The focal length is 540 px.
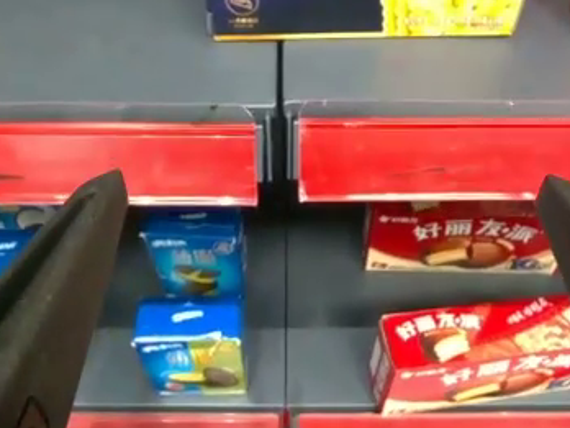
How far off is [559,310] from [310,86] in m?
0.378

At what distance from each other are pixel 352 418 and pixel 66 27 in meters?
0.455

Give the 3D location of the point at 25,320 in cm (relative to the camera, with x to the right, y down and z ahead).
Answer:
(-3.9, 1.6, 8.2)

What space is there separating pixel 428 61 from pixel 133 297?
459 mm

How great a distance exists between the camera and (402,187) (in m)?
0.250

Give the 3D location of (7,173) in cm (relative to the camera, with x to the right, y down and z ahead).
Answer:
(-13.0, -1.9, 25.2)

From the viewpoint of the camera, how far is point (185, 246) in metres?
0.546

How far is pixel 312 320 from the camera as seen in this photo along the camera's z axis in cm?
61.5

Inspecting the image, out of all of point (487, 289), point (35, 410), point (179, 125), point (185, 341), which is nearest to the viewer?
point (35, 410)

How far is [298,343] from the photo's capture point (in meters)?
0.596

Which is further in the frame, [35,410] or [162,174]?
[162,174]

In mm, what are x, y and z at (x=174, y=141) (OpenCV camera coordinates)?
(-50, -33, 244)

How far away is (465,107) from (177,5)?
0.168 m

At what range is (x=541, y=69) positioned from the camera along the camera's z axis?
0.256 meters

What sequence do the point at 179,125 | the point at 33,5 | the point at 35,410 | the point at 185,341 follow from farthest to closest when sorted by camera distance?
the point at 185,341
the point at 33,5
the point at 179,125
the point at 35,410

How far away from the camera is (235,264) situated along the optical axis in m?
0.563

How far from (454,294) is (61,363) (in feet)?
1.944

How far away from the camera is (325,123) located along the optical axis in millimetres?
239

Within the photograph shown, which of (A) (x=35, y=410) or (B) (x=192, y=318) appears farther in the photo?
(B) (x=192, y=318)

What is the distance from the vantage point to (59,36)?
11.08 inches

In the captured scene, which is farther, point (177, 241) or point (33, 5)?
point (177, 241)

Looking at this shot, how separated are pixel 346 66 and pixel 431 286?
0.430 m

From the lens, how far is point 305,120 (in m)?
0.241
